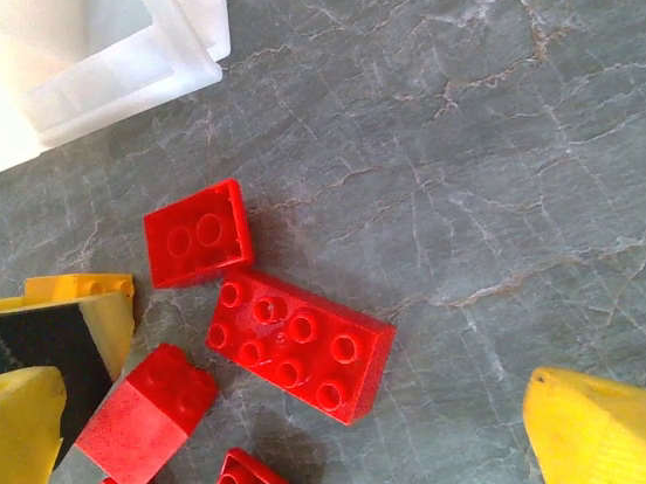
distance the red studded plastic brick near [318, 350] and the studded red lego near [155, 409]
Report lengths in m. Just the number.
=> 0.067
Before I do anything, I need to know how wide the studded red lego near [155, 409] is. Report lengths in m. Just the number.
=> 0.032
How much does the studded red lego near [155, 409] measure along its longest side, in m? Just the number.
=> 0.051
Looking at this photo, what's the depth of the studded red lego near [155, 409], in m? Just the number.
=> 0.166
